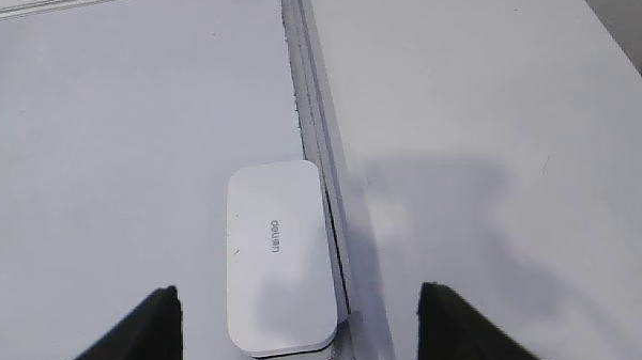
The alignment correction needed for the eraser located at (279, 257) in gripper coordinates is 0.3 in to the left and 2.8 in down.
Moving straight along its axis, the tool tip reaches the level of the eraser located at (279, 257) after 6.1 in.
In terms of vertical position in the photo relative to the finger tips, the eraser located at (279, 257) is further up.
